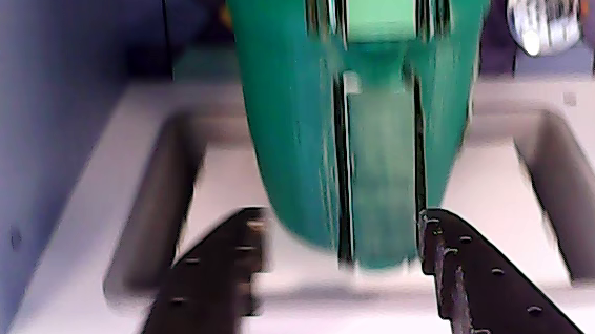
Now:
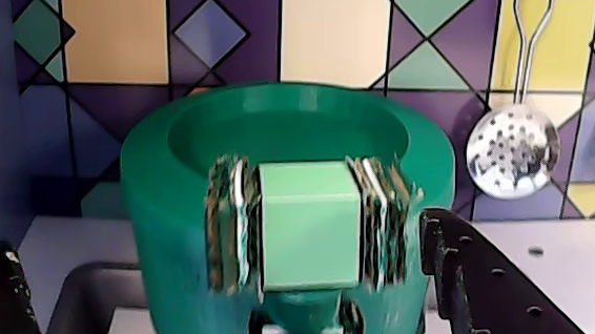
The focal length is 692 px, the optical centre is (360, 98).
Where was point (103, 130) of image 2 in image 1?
[192, 0]
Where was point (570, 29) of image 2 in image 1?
out of view
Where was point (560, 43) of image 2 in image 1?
out of view
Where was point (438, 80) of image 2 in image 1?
out of view
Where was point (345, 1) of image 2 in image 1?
out of view
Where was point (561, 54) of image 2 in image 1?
out of view
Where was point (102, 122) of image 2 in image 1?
out of view
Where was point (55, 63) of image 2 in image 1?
out of view
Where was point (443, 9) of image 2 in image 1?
out of view
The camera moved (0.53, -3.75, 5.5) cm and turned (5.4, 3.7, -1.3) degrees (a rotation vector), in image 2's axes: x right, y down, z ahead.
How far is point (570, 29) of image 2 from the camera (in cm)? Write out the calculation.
In image 1: out of view, so can't triangulate
Depth by eye ~ 33.0 cm
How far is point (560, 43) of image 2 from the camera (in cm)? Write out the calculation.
In image 1: out of view, so can't triangulate
Depth by eye ~ 33.2 cm
